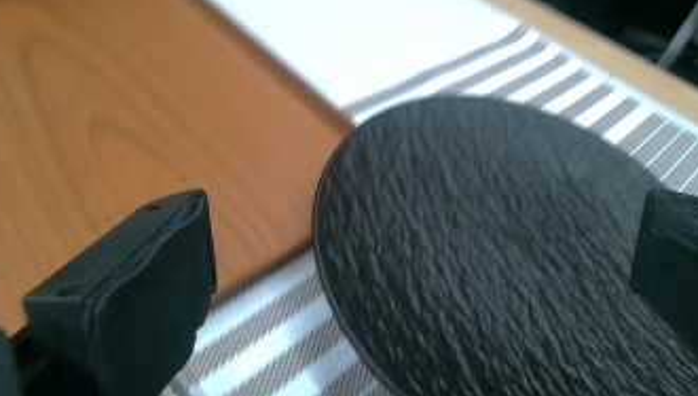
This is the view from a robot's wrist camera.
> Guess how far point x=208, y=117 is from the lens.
I'd say 289 millimeters.
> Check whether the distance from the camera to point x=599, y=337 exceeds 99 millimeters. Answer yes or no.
Yes
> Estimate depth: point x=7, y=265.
213 millimeters.
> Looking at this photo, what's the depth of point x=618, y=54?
I'd estimate 414 millimeters.
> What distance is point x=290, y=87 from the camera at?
312 millimeters from the camera.
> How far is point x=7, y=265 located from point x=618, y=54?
The distance is about 483 millimeters.
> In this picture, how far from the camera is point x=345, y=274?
The camera is 197 millimeters from point x=345, y=274.
